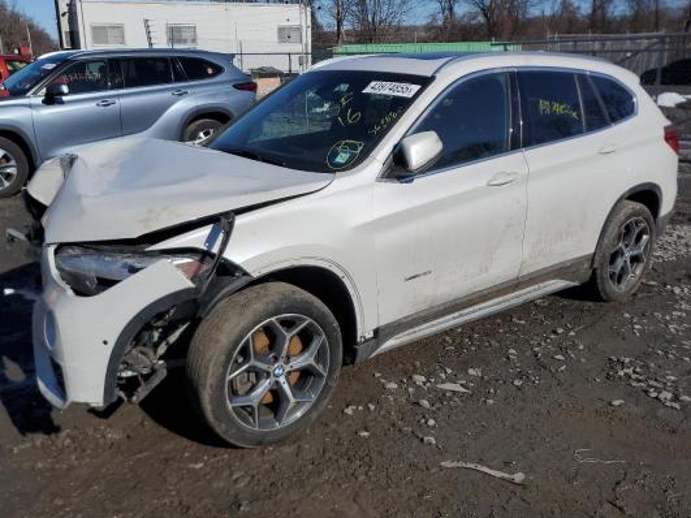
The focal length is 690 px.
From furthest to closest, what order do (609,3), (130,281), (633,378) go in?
1. (609,3)
2. (633,378)
3. (130,281)

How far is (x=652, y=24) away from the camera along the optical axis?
5313cm

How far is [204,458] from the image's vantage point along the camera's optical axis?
3229mm

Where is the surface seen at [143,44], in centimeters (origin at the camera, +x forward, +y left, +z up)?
(2810, 832, 883)

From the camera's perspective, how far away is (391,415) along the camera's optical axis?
364 cm

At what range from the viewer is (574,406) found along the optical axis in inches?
149

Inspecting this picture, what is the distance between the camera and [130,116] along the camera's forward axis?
9.18 m

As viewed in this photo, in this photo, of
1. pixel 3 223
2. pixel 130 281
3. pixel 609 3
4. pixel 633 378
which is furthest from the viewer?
pixel 609 3

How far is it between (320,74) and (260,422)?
2.35 metres

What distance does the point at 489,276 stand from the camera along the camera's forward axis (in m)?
4.11

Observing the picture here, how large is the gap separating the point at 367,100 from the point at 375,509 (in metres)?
2.24

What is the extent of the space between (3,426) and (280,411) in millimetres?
1407

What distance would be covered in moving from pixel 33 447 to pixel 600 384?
3.06 metres

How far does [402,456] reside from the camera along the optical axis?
3.30 meters

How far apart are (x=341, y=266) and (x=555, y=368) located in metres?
1.66

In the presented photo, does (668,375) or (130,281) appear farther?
(668,375)

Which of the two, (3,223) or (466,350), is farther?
(3,223)

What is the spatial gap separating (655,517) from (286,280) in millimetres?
1921

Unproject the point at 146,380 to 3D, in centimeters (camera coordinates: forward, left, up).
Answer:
(306, 88, -54)

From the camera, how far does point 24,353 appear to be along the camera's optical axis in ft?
13.9

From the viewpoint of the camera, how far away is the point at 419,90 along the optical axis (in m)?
3.83

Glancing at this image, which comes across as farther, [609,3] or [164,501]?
[609,3]

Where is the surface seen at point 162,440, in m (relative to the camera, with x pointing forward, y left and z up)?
(3.37, 0.89, -0.88)
